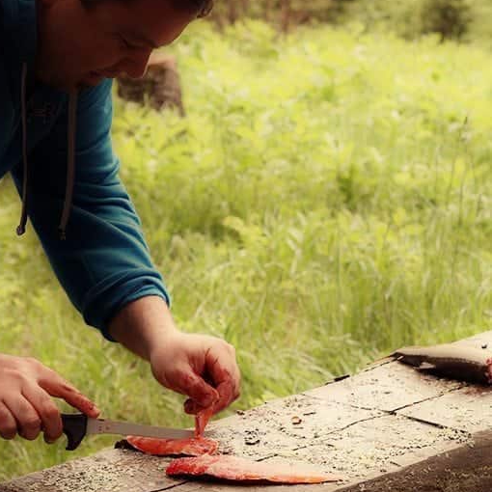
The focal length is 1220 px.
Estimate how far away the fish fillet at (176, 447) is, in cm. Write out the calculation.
Endpoints: (129, 447), (217, 447)
Actual size ≈ 16.1 cm
Apparent size = 217 - 129 = 88 px
Depth = focal length × actual size / apparent size = 1220 × 16.1 / 88 = 223.2 cm
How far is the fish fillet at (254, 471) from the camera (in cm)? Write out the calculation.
Endpoints: (169, 463), (343, 480)
Actual size ≈ 29.9 cm
Apparent size = √((343 - 169)² + (480 - 463)²) = 175 px
Depth = focal length × actual size / apparent size = 1220 × 29.9 / 175 = 208.4 cm
